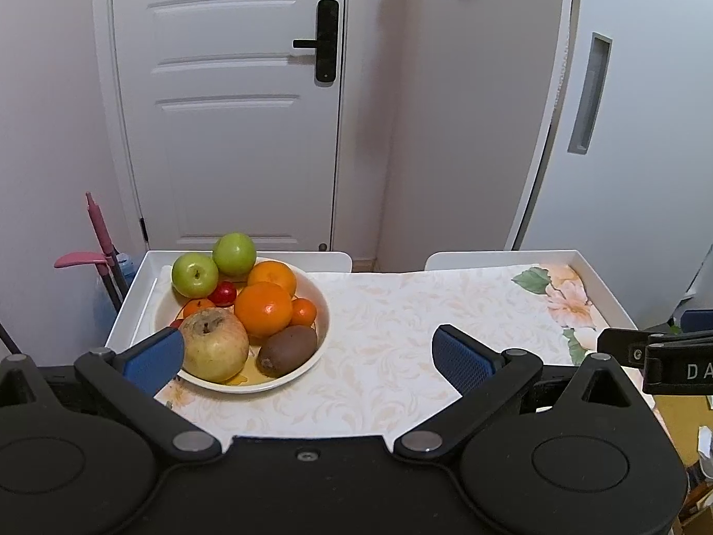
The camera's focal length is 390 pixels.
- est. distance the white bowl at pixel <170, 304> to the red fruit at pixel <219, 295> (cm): 5.9
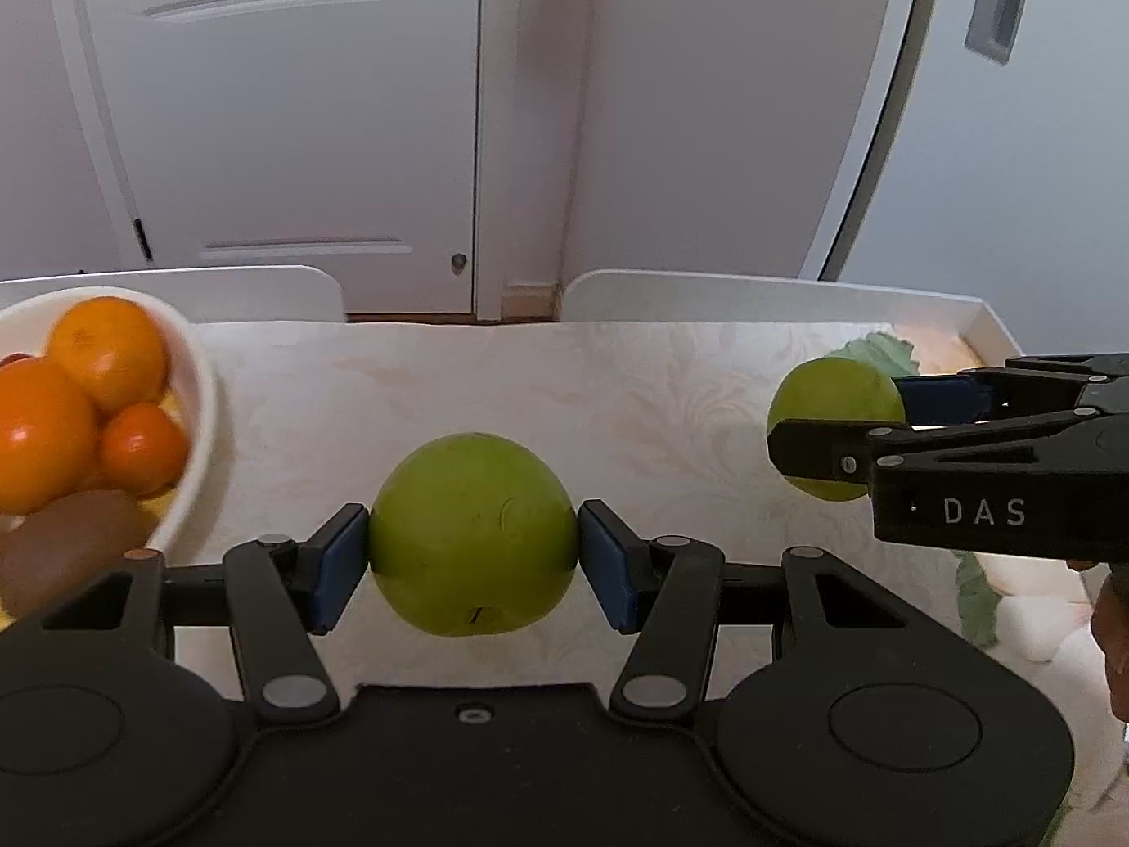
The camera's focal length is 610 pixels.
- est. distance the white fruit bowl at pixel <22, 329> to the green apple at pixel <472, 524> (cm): 27.1
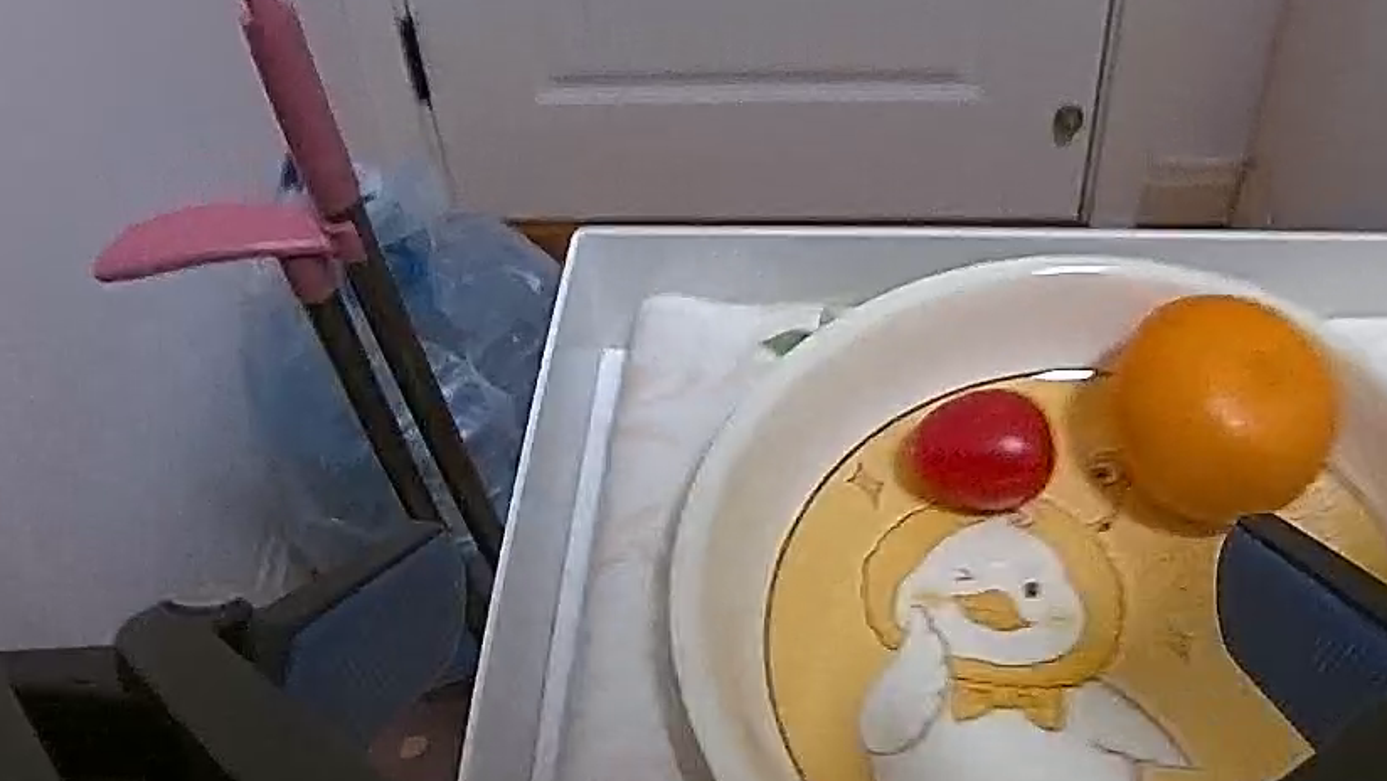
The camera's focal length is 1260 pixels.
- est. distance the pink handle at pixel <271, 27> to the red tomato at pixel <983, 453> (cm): 27.5
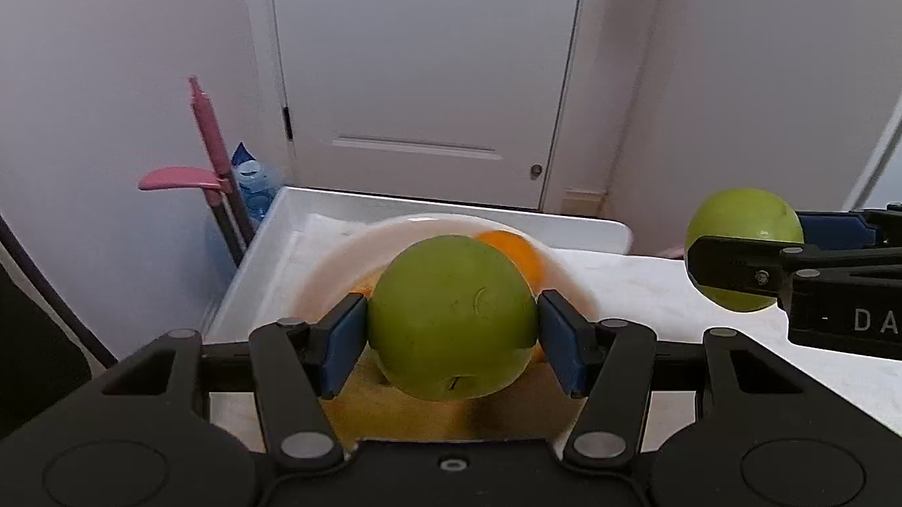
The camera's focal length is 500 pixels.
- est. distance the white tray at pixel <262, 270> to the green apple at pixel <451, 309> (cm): 23.4
